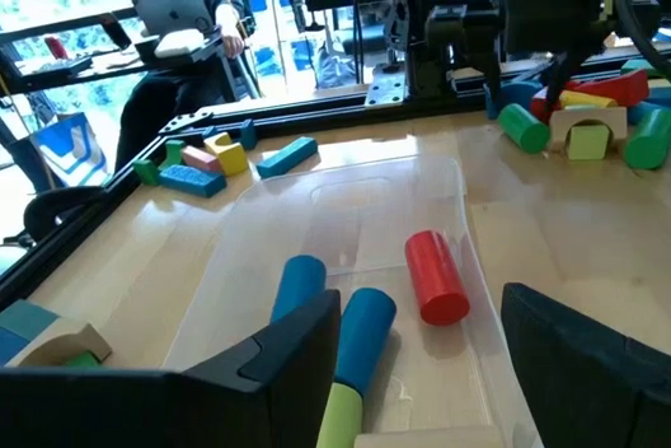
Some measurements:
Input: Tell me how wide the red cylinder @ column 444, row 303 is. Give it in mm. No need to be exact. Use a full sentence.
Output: The physical width of the red cylinder @ column 444, row 303 comes out to 28 millimeters.
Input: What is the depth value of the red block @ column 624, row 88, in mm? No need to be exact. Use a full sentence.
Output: The camera depth at the red block @ column 624, row 88 is 406 millimeters.
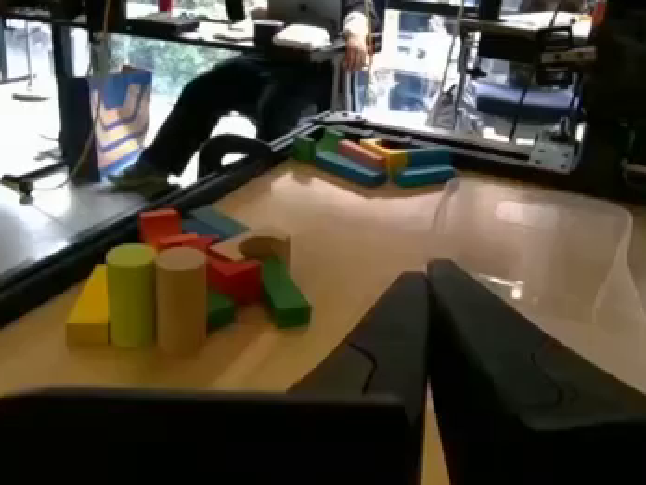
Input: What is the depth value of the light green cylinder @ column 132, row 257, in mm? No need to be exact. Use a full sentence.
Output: The camera depth at the light green cylinder @ column 132, row 257 is 380 millimeters.
